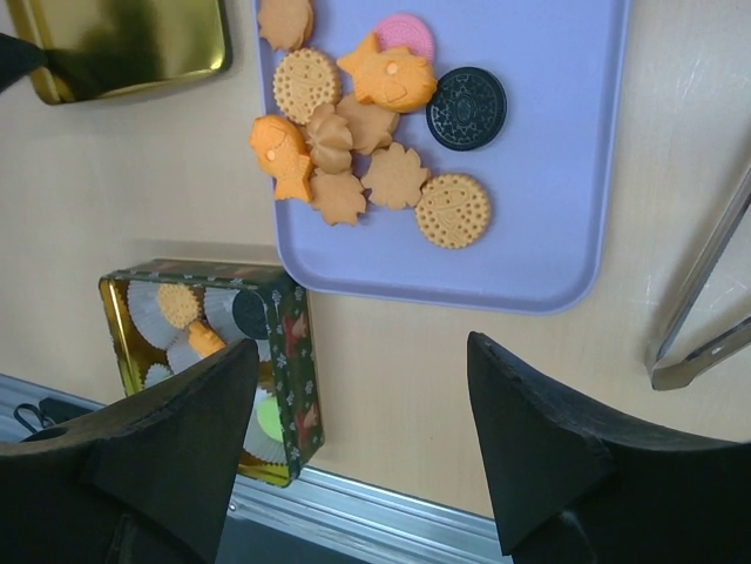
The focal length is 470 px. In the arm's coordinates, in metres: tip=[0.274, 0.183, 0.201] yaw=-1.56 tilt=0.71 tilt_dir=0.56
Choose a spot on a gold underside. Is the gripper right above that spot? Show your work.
Gold underside: at (110, 47)
Spot straight below the gripper: (477, 248)
Error right in the image ≈ -0.286 m
Error up in the image ≈ 0.140 m
Image right, in the arm's axes = (cos(yaw), sin(yaw)) = (cos(-1.56), sin(-1.56)) = (0.011, -1.000)
Image up, in the arm's axes = (-sin(yaw), cos(yaw)) = (1.000, 0.011)
Move = error right × image right + error up × image up = -0.286 × (0.011, -1.000) + 0.140 × (1.000, 0.011) = (0.137, 0.288) m
Goal = tip + move = (0.274, 0.183) + (0.137, 0.288) = (0.411, 0.471) m
Length of the move = √(0.137² + 0.288²) = 0.319 m
Lined up (within 0.02 m)? 0.319 ≥ 0.02, so no
